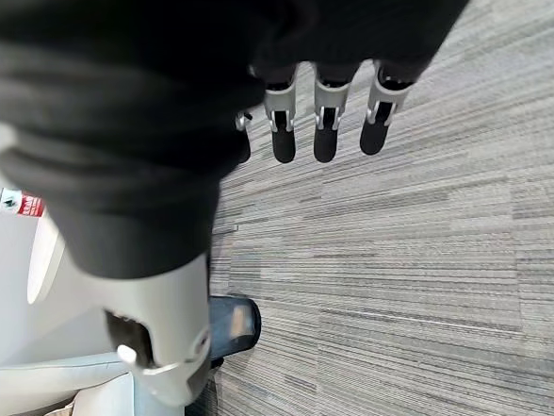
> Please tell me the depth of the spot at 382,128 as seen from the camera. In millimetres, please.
168 millimetres
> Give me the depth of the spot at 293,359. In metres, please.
0.80 metres
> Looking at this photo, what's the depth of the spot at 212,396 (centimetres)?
100 centimetres
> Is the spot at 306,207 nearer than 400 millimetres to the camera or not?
no
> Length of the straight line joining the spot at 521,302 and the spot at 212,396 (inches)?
37 inches
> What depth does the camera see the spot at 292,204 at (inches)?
36 inches
